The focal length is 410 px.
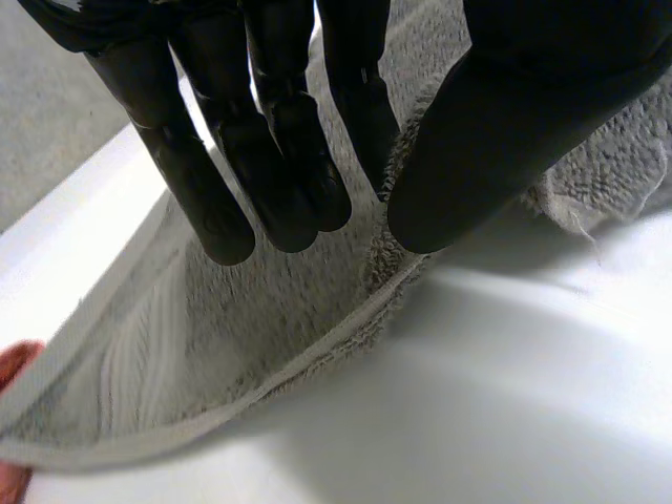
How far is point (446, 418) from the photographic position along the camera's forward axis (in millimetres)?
113

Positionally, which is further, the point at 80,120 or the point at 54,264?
the point at 80,120

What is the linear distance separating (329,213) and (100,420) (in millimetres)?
136

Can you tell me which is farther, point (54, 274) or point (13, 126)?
point (13, 126)

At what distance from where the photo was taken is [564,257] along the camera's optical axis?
0.423ft

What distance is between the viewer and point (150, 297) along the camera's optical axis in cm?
21.2

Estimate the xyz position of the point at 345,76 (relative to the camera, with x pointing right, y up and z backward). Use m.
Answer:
(0.003, 0.058, -0.134)

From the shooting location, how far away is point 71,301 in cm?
26.4

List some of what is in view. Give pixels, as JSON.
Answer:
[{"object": "towel", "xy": [263, 305]}]

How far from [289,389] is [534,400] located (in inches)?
3.01

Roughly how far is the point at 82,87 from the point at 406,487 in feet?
2.025

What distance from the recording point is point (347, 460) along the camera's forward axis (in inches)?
4.62

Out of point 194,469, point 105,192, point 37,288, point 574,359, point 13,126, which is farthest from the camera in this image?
point 13,126

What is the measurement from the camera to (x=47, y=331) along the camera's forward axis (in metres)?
0.252

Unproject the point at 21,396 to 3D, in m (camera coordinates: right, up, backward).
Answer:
(-0.153, -0.068, -0.198)

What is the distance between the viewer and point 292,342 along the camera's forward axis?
154mm

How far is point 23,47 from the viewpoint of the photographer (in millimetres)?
483

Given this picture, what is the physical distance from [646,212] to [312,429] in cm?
12.4
